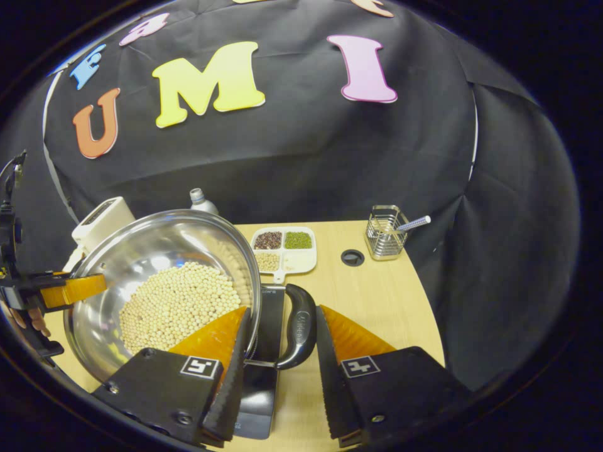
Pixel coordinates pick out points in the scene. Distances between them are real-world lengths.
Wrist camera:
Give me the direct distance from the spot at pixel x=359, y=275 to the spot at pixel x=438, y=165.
52 cm
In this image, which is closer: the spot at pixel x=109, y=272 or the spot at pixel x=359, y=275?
the spot at pixel x=109, y=272
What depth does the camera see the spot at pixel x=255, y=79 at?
42 cm
